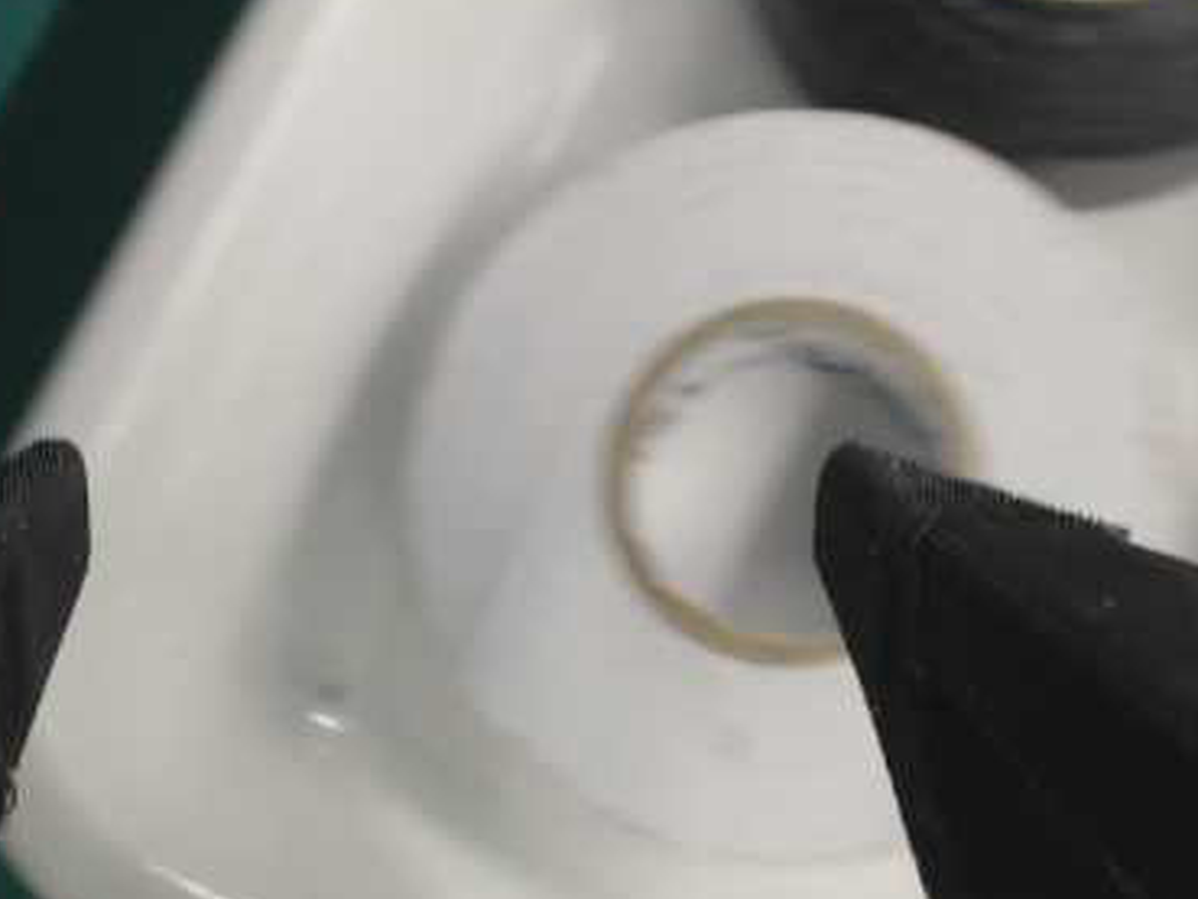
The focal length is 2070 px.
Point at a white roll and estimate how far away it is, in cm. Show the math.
Position in the image: (771, 287)
Endpoints: (516, 742), (1028, 182)
Span in pixels = √((1028 − 516)² + (742 − 182)²) = 759 px
Real span ≈ 7.3 cm
Depth = focal length × real span ÷ span in pixels = 2070 × 7.3 ÷ 759 = 19.9 cm
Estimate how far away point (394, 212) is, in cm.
21.8
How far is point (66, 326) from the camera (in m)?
0.23
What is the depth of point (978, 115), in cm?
20.4
